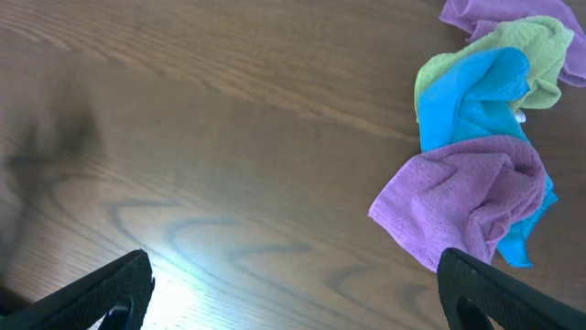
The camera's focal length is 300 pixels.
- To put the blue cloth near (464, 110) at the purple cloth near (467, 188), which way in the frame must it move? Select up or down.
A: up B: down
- B
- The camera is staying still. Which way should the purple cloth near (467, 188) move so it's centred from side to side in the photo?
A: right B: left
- B
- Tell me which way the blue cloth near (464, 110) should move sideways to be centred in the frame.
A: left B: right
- A
